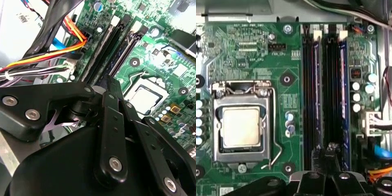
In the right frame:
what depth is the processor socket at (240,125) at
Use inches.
7.9
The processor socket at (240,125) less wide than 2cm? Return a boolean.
False
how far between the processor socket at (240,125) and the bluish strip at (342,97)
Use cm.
8.6
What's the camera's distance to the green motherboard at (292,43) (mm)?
214
